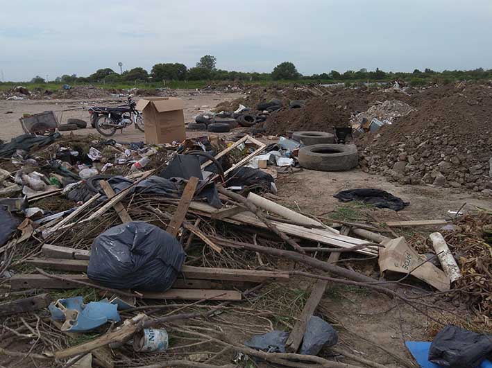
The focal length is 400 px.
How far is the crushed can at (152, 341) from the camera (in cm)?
263.7
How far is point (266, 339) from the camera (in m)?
2.734
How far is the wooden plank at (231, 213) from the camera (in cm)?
391.6
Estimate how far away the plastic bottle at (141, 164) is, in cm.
634.6
